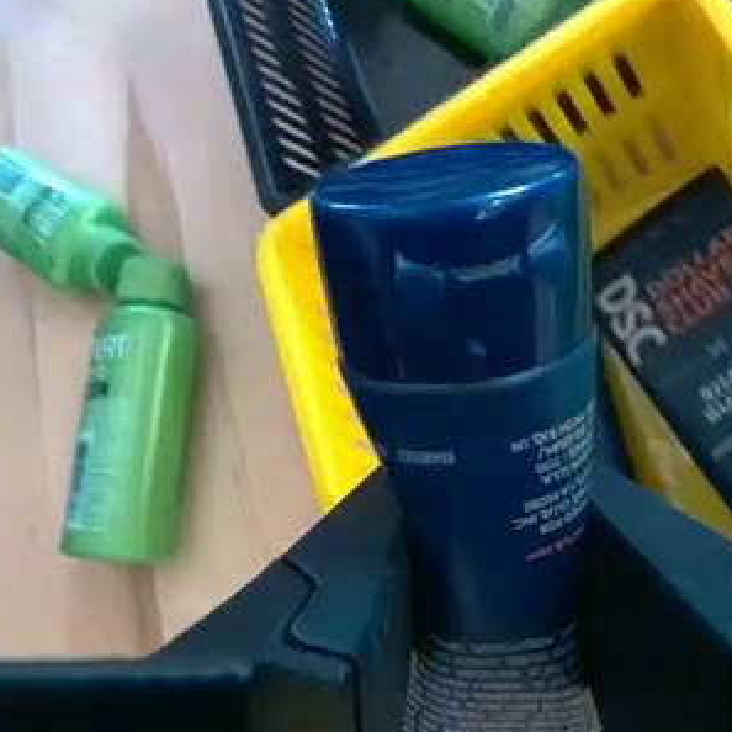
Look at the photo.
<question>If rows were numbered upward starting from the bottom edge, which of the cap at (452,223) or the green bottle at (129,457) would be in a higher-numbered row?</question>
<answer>the cap</answer>
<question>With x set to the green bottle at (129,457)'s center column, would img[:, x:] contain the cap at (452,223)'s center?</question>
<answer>yes</answer>
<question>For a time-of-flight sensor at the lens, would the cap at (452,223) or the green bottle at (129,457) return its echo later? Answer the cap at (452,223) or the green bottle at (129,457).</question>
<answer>the green bottle</answer>
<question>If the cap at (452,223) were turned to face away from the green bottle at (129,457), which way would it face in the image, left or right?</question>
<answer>right</answer>
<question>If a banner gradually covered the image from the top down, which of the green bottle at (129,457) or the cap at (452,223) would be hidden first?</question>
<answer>the cap</answer>
